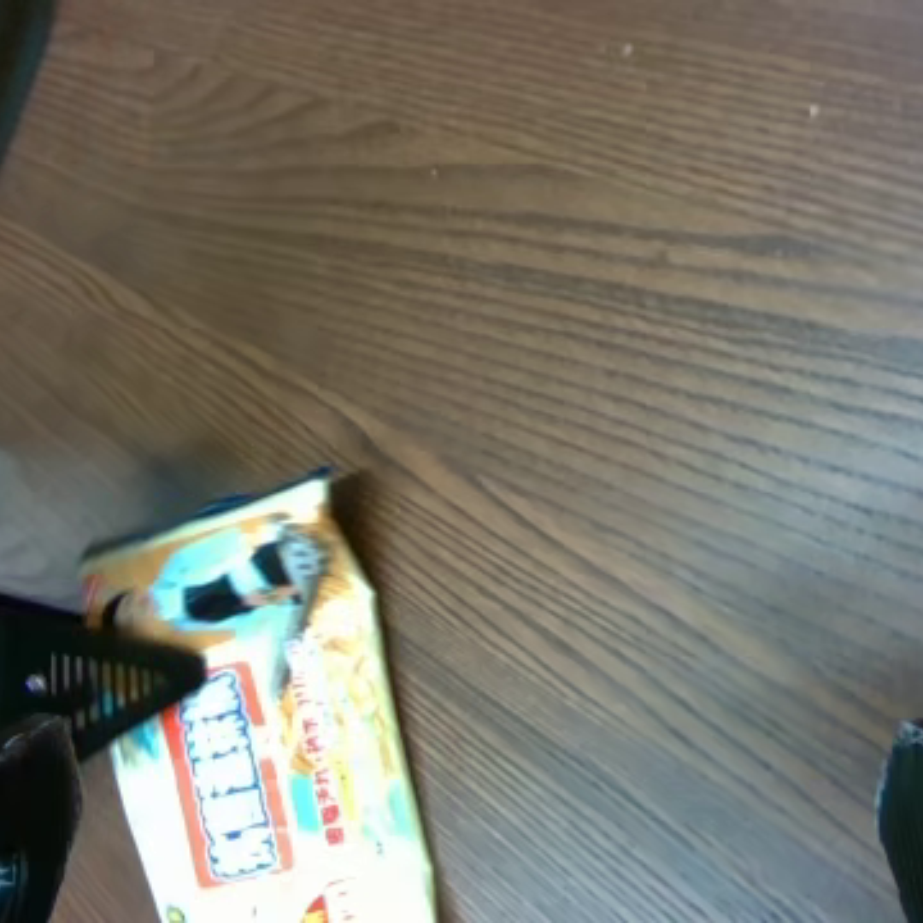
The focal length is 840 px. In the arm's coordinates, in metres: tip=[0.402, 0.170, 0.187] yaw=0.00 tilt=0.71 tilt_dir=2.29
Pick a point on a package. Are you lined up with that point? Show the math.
Package: at (262, 773)
Spot straight below the gripper: (780, 617)
Error right in the picture ≈ -0.199 m
Error up in the picture ≈ -0.073 m
Picture right, in the arm's axes = (cos(yaw), sin(yaw)) = (cos(0.00), sin(0.00)) = (1.000, 0.000)
Picture up, in the arm's axes = (-sin(yaw), cos(yaw)) = (0.000, 1.000)
Move = error right * picture right + error up * picture up = -0.199 * (1.000, 0.000) + (-0.073) * (0.000, 1.000) = (-0.199, -0.073) m
Goal = tip + move = (0.402, 0.170) + (-0.199, -0.073) = (0.203, 0.097) m
Distance to move = sqrt((-0.199)^2 + (-0.073)^2) = 0.212 m
Lined up (within 0.02 m)? 0.212 >= 0.02, so no
